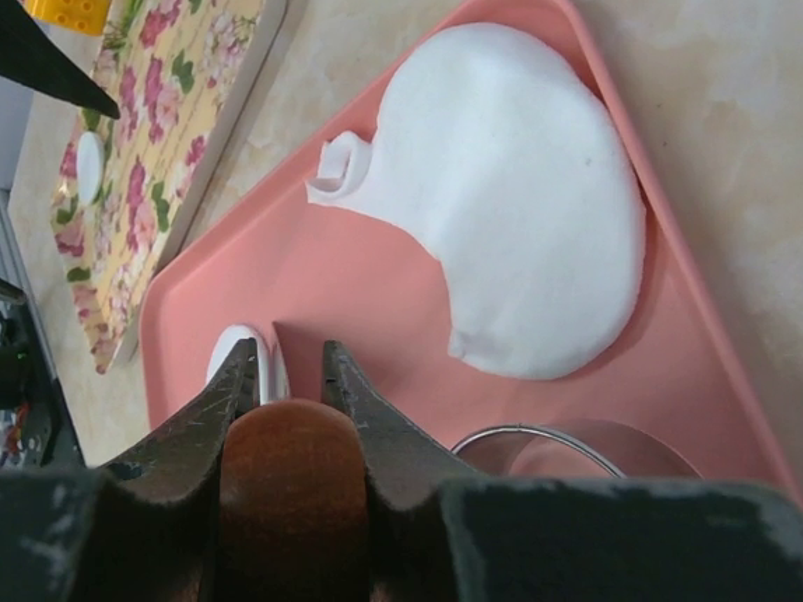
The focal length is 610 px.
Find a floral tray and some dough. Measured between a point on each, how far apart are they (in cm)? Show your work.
Floral tray: pixel (196, 13), depth ≈ 37.8 cm
Dough: pixel (493, 167), depth ≈ 19.2 cm
Offset across the image ≈ 18.3 cm
Depth offset = 37.8 - 19.2 = 18.6 cm
Straight-line distance = sqrt(offset across the image^2 + depth offset^2) = sqrt(18.3^2 + 18.6^2) = 26.1 cm
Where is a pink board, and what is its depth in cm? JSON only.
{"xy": [298, 269], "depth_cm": 28.4}
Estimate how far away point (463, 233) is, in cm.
20.4
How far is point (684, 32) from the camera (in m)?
0.164
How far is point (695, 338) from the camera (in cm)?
15.5
